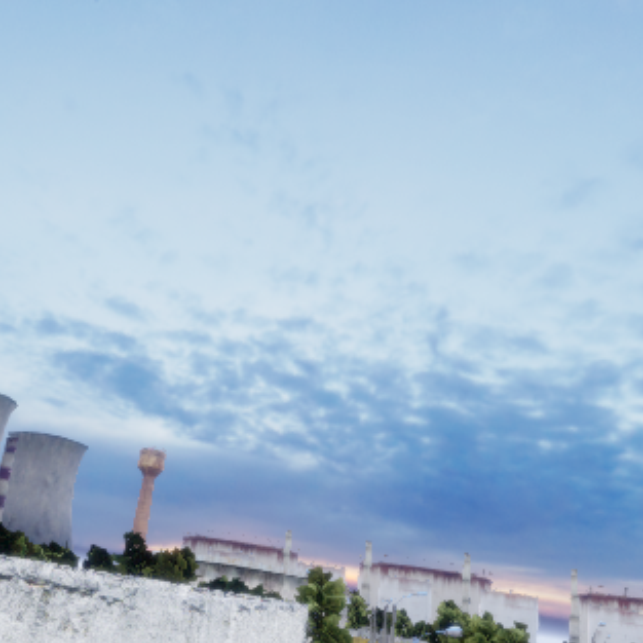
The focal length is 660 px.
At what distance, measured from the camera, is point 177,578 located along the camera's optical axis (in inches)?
1487

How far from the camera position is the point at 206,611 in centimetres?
980

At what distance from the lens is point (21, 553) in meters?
44.9

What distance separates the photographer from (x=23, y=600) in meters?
8.78

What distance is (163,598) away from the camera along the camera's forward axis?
8779mm

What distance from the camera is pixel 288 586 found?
54.0m

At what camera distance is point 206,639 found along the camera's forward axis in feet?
32.5

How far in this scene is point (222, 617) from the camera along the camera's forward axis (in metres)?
11.1

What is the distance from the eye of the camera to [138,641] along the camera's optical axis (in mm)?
8541

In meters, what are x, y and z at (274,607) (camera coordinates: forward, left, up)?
(18.49, 1.48, -8.45)
